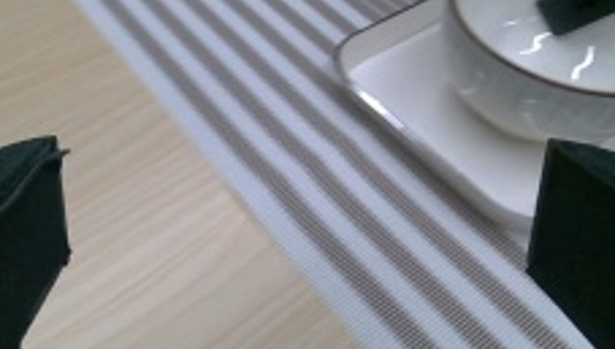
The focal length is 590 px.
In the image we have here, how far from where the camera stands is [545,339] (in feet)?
0.856

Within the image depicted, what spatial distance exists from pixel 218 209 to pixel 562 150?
206mm

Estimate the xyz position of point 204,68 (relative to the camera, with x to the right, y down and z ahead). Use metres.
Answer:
(-0.061, -0.062, 0.341)

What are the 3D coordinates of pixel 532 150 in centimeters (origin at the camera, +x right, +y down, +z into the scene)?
(11.8, -1.3, 32.5)

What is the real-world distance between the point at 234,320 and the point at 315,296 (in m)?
0.037

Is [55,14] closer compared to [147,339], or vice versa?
[147,339]

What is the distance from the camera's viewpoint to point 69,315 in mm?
242

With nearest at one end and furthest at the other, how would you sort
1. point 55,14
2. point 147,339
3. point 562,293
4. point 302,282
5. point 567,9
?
point 562,293 < point 147,339 < point 302,282 < point 567,9 < point 55,14

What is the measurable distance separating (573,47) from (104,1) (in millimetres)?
285

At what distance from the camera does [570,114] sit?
0.910 ft

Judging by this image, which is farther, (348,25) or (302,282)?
(348,25)

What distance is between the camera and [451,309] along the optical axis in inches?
10.40

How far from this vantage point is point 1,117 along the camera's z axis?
30.2 centimetres

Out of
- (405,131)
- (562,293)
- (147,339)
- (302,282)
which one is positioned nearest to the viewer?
(562,293)

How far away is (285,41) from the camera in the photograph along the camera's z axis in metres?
0.363

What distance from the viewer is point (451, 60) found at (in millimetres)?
299

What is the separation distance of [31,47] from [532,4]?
29.3cm

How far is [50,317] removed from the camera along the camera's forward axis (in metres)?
0.239

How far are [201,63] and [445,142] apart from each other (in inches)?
5.73

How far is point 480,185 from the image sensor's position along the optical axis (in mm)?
306

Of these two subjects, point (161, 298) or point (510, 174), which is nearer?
point (161, 298)

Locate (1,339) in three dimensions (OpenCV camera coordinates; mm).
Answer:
(-39, 21, 73)

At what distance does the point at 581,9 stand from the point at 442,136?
99 mm
